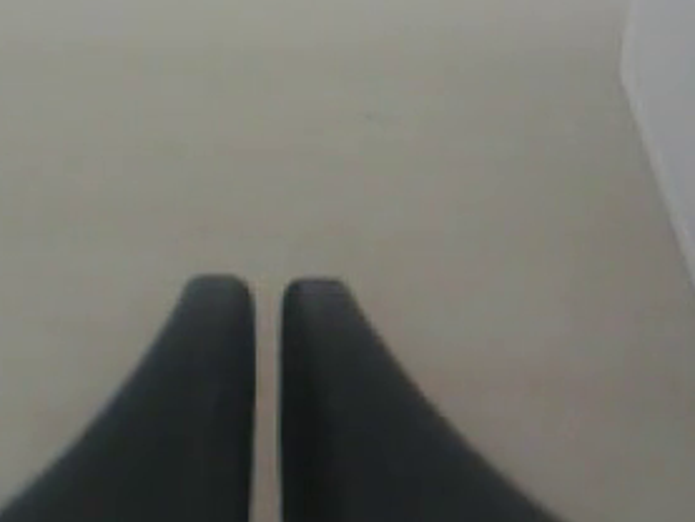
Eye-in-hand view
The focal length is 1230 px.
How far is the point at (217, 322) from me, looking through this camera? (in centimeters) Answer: 11.0
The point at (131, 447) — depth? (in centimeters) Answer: 8.6
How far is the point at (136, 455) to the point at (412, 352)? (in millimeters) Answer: 269
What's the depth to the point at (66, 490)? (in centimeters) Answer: 8.2
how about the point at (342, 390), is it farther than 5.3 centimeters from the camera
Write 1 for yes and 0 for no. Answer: 1
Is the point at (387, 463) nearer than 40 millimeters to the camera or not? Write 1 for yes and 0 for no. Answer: 0
